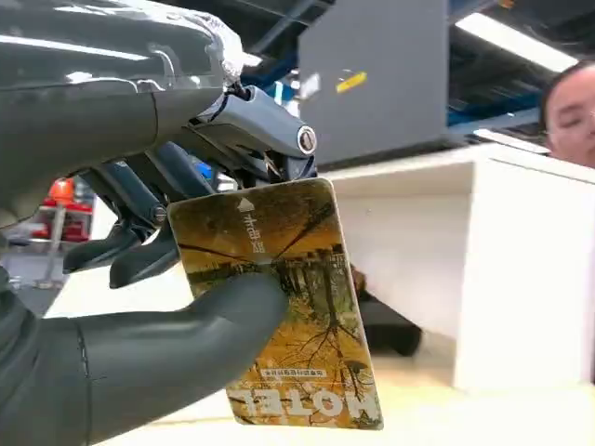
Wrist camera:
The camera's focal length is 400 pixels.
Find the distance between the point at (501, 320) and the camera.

Approx. 0.407 meters.

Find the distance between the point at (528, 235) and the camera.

Approx. 0.421 meters.

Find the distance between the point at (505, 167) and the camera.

Approx. 0.411 meters.

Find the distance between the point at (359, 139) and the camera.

Approx. 0.614 meters.

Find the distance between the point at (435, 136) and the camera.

Approx. 0.480 meters.

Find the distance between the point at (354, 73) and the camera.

Approx. 0.626 meters.

